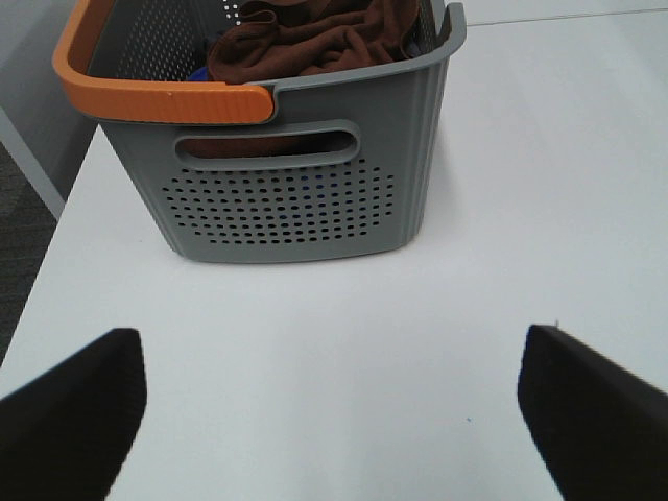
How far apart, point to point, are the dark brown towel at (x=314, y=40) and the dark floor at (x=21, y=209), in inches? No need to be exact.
Straight line: 49 inches.

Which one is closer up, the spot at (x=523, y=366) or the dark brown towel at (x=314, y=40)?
Pretty sure it's the spot at (x=523, y=366).

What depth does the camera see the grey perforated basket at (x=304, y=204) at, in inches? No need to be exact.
Estimated at 15 inches.

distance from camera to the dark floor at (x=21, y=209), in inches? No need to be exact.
55 inches.

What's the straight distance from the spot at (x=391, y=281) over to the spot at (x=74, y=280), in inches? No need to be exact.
Around 11 inches.

